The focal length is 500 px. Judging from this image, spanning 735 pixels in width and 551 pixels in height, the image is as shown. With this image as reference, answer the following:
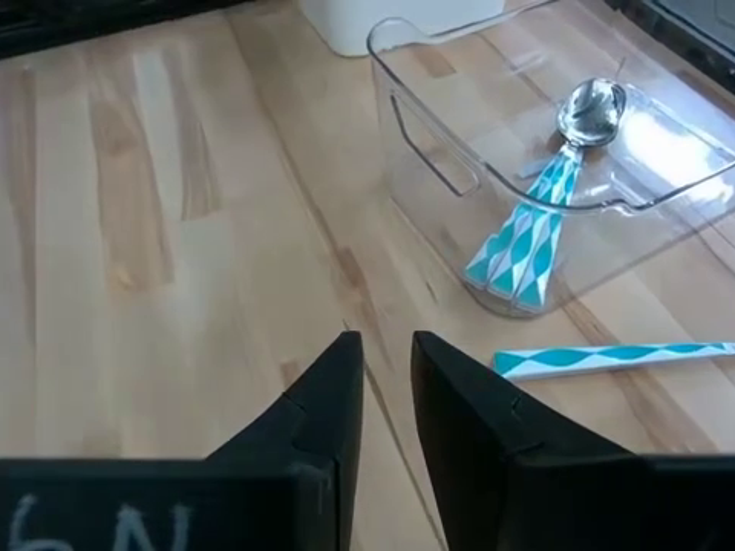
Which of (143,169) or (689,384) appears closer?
(689,384)

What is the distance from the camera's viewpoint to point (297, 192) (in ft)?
1.162

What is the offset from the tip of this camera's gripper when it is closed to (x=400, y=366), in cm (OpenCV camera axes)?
(1.1, 3.2, 16.6)

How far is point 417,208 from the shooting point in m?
0.342

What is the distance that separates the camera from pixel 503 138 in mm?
381

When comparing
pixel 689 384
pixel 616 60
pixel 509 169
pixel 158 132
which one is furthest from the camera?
pixel 616 60

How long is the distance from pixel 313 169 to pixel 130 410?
8.01 inches

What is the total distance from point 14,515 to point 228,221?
0.319 meters

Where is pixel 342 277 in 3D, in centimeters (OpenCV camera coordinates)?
(-1.6, 0.1, 31.1)

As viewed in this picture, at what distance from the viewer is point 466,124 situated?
1.286 ft

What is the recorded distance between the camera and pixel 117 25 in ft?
1.590

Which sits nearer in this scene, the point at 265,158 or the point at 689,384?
the point at 689,384

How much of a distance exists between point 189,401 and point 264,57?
0.330 meters

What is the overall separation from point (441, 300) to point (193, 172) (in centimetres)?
20.9

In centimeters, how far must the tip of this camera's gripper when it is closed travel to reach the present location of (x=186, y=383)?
19.8

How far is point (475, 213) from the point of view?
13.34 inches

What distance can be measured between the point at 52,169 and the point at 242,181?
0.153 meters

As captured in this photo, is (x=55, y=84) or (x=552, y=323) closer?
(x=552, y=323)

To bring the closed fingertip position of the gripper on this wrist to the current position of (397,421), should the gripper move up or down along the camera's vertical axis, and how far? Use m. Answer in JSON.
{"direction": "down", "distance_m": 0.058}

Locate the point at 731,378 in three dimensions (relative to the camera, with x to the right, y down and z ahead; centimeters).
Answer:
(19.2, 5.5, 26.8)

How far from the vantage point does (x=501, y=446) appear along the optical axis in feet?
0.210

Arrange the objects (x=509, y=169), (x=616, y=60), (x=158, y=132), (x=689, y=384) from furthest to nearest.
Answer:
(x=616, y=60)
(x=158, y=132)
(x=509, y=169)
(x=689, y=384)

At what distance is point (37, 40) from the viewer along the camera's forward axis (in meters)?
0.466

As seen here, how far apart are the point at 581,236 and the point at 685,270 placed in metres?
0.062

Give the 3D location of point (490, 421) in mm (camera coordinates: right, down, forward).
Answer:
(17, 20, 68)

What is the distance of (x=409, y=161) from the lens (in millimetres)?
370

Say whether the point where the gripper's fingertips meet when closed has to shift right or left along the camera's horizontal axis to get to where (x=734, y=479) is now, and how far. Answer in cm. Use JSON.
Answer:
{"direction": "right", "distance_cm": 2.0}
